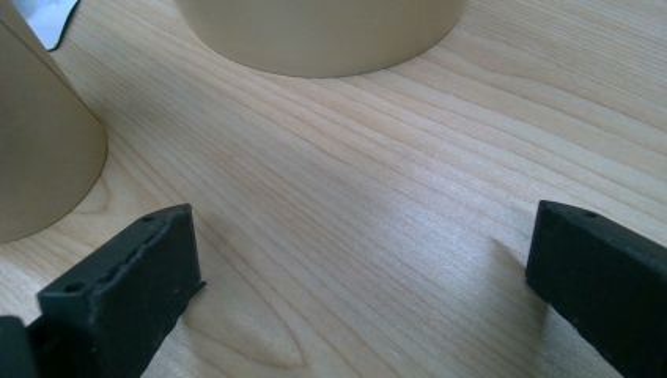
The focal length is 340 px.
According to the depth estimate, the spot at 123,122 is 12.1 cm from the camera.
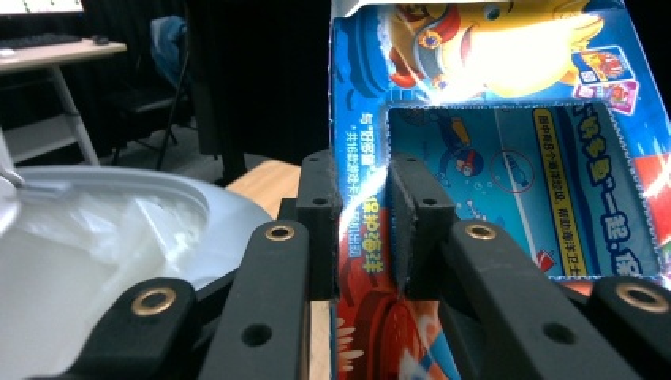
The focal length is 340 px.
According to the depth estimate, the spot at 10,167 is 18.1 cm from the camera.
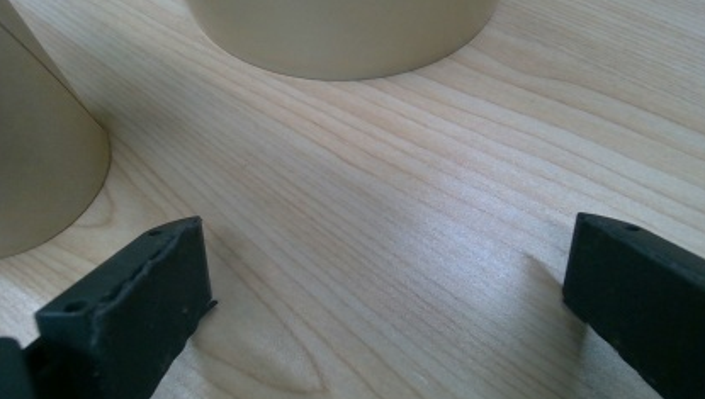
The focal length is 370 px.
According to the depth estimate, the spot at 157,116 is 12.4 cm from the camera.
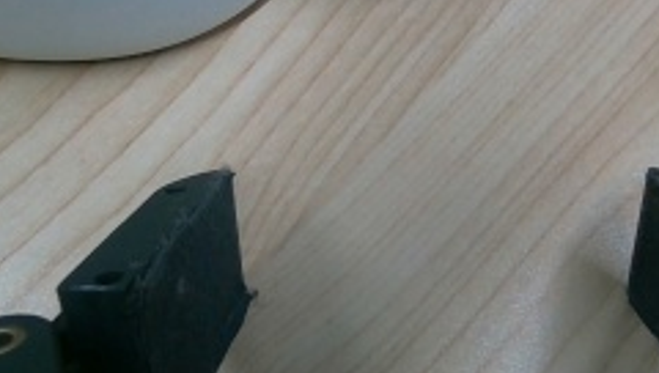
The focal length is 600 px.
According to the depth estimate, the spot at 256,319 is 10.3 cm from the camera.
